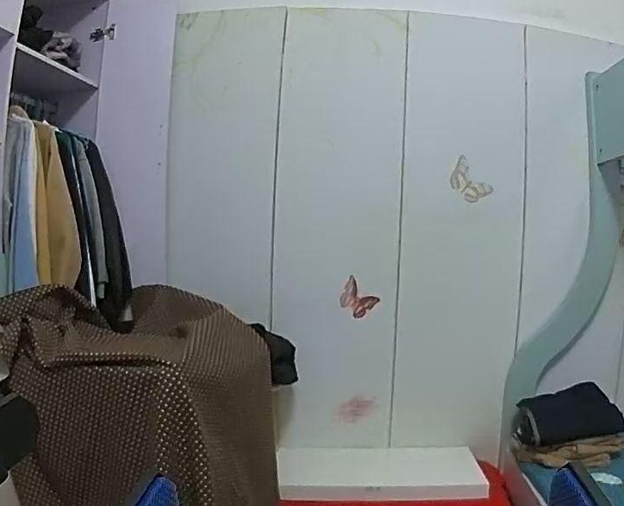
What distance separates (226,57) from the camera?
1.731m

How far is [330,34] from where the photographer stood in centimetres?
170.1

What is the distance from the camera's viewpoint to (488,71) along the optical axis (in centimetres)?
165.4

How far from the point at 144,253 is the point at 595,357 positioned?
1548 millimetres

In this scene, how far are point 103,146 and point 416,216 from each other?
1052mm

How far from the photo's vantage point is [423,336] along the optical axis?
1.683m

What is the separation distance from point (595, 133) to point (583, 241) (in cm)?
37.2

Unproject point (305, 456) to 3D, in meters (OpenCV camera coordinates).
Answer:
(-0.027, 0.650, 1.628)

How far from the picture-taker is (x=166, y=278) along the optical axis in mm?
1711

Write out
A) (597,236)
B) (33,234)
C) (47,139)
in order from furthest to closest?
(597,236), (47,139), (33,234)

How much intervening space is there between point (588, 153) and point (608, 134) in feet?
0.468

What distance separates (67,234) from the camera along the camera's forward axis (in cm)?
130.5

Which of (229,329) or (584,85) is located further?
(584,85)

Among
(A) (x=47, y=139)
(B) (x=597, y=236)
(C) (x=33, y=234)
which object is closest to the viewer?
(C) (x=33, y=234)

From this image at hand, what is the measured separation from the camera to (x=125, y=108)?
1.674m

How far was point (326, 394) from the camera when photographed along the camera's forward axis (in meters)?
1.711

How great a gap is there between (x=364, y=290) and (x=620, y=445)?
3.128 ft

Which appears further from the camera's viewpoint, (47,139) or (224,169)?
(224,169)

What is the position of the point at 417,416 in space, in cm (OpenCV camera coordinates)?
(34.9, 54.0, 168.6)

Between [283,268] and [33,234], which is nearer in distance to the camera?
[33,234]

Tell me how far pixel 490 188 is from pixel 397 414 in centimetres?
80.8

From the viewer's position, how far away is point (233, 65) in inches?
68.07

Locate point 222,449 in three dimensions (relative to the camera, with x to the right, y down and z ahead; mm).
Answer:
(-192, 404, 1050)
